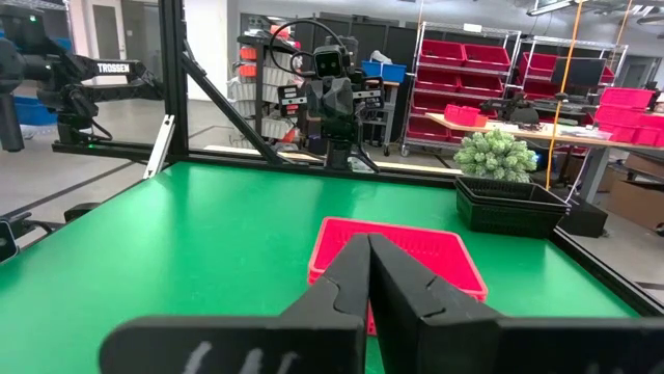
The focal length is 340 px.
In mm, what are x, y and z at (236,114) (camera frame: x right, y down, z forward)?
(-208, -156, 715)

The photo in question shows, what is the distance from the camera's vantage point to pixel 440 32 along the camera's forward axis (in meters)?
3.80

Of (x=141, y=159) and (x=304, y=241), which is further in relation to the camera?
(x=141, y=159)

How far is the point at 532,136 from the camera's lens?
2274mm

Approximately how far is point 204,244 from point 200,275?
2.65 inches

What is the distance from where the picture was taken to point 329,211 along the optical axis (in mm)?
569

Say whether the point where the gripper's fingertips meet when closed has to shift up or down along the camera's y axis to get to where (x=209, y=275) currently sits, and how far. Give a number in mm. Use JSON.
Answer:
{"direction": "down", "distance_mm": 79}

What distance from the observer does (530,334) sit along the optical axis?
0.04m

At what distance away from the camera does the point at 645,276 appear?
202.3cm

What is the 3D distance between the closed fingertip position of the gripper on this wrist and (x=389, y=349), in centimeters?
3.7

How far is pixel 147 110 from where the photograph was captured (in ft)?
13.17

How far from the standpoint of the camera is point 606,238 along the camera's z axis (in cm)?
249.3

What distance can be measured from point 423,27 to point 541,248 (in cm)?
376.7

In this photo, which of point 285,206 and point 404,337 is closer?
point 404,337

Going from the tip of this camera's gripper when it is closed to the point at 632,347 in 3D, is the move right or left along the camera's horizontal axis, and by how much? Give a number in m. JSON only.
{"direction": "right", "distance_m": 0.021}

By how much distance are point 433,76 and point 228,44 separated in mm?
2542

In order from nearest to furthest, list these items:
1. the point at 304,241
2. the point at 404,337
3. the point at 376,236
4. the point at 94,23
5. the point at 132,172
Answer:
the point at 404,337 → the point at 376,236 → the point at 304,241 → the point at 132,172 → the point at 94,23

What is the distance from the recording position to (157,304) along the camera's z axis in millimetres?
322

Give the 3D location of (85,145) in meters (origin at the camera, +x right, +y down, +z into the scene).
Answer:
(-0.553, -0.094, 0.742)

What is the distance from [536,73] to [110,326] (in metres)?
4.33

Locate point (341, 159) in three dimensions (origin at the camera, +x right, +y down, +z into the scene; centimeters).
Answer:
(1.8, -6.3, 74.5)

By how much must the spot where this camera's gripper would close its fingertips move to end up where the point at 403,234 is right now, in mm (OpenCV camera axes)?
(67, 33, 269)

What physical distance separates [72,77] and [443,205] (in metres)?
0.78

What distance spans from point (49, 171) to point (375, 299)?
3567 mm

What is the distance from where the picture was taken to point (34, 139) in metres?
3.47

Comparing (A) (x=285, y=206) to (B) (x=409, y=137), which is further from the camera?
(B) (x=409, y=137)

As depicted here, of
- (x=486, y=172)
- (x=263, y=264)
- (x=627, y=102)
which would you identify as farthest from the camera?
(x=627, y=102)
